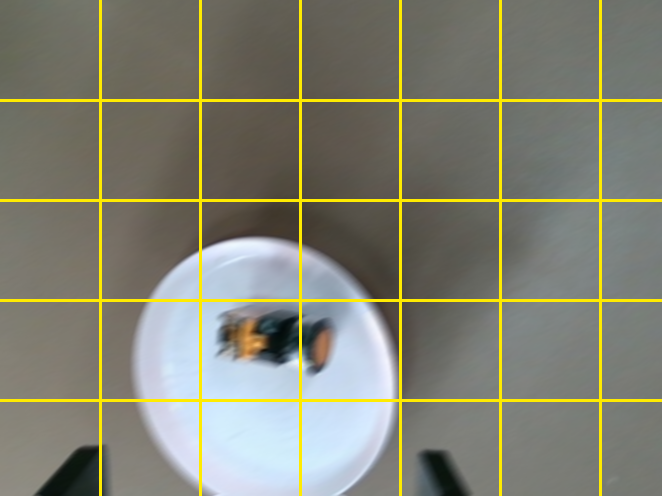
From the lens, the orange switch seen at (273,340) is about 318 millimetres away.
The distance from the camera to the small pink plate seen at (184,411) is 377 millimetres.
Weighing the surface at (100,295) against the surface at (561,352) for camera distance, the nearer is the surface at (561,352).
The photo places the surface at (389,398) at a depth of 333 millimetres.
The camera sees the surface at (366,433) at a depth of 341 millimetres.
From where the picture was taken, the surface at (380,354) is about 335 millimetres away.
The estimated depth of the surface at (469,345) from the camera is 331 millimetres.
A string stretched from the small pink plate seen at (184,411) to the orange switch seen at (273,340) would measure 113 millimetres.
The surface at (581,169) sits 311 millimetres from the camera.
